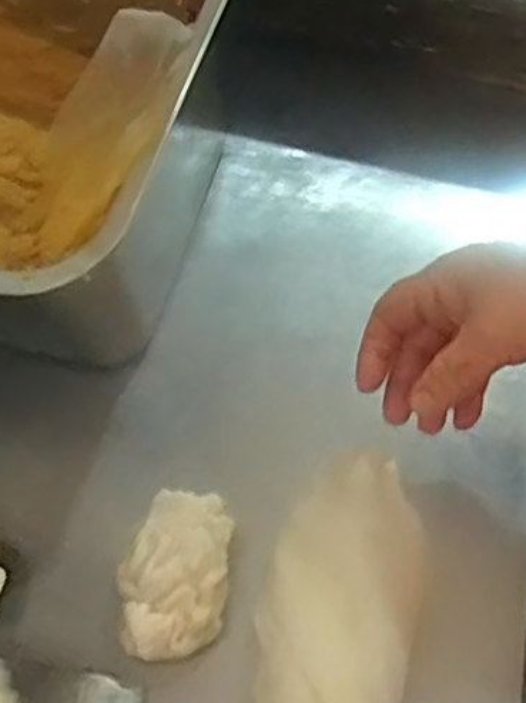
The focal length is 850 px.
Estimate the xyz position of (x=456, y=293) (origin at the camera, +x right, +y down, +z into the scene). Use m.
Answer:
(0.089, -0.027, 0.388)

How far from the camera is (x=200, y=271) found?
0.589 metres

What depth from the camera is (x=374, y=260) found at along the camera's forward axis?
1.875 ft

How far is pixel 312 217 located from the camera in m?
0.589

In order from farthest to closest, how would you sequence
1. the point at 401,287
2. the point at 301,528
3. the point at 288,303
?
the point at 288,303
the point at 301,528
the point at 401,287

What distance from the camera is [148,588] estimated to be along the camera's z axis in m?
0.460

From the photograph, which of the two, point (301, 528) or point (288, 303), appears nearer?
point (301, 528)

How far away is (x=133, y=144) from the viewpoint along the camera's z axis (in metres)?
0.417

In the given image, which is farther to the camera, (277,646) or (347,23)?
(347,23)

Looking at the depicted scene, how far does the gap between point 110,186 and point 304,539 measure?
0.205m

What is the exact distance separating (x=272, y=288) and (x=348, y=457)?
162 millimetres

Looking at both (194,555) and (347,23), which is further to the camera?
(347,23)

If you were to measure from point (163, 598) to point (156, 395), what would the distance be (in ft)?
0.491

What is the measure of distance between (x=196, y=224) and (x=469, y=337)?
0.928 feet

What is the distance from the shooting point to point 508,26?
21.69 inches

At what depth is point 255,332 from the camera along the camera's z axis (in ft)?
1.880

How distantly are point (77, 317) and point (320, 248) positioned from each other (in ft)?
0.552

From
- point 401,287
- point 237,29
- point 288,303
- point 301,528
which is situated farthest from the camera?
point 237,29

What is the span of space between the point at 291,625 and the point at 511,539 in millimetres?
133

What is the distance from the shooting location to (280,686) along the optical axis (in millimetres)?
432

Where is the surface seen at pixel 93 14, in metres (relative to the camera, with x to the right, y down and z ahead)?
(-0.117, -0.229, 0.560)

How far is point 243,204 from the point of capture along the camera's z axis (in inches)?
23.77

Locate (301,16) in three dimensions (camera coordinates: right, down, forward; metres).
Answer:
(0.029, -0.255, 0.619)
